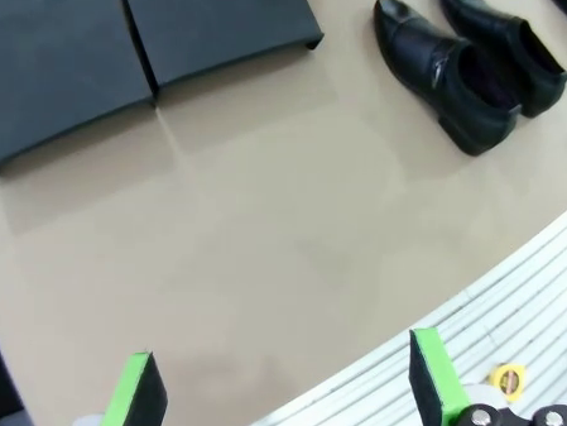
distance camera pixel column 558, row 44 70cm.
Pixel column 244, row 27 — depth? 52cm.
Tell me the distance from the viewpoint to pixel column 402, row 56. 58cm.
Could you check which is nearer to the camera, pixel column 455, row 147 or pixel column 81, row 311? Pixel column 81, row 311.
